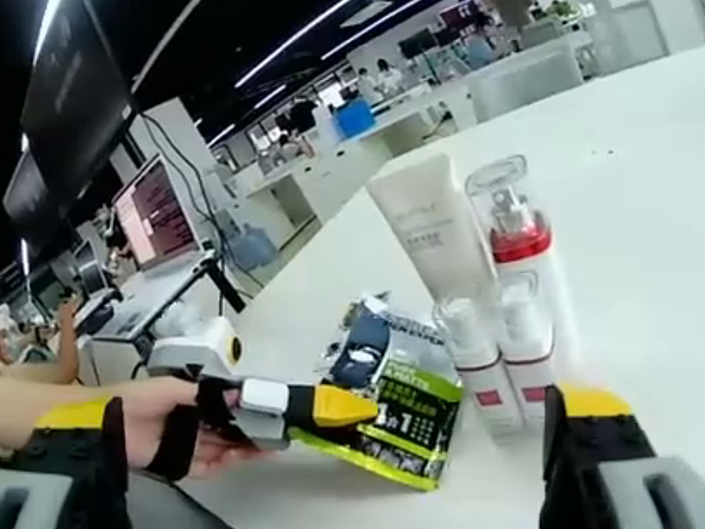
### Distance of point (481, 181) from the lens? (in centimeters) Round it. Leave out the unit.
19

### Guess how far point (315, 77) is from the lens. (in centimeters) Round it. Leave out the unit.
491

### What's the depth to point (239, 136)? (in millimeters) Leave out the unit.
4898

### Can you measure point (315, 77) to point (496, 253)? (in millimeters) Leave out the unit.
5499

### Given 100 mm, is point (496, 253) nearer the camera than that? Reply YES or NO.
NO

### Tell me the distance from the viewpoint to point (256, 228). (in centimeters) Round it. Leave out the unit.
365

